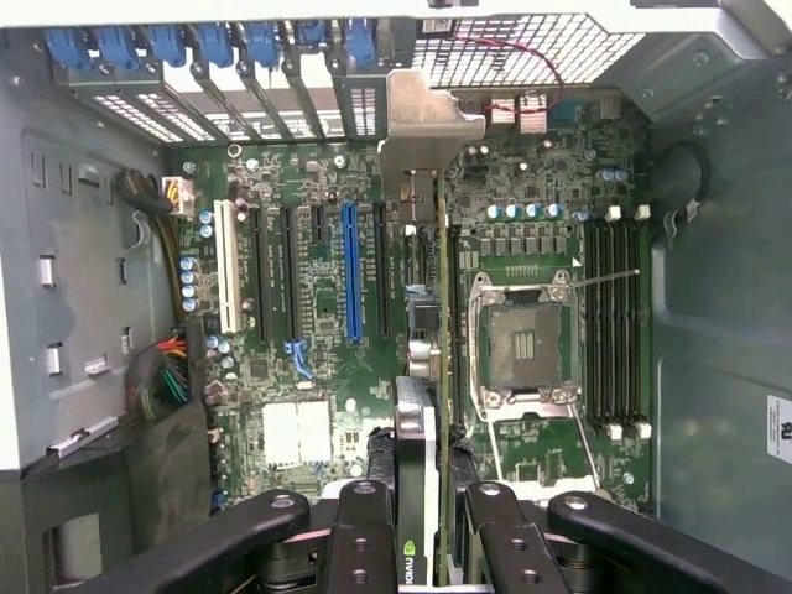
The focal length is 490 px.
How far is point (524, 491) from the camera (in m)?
0.294
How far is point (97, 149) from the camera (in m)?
0.247
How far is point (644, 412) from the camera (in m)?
0.340
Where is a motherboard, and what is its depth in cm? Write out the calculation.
Location: (312, 281)
Edges: (187, 313), (647, 304)
Size in pixels = sqrt((647 - 187)^2 + (313 - 304)^2) = 460 px
True size ≈ 31.5 cm
Depth = focal length * true size / size in pixels = 490 * 31.5 / 460 = 33.6 cm
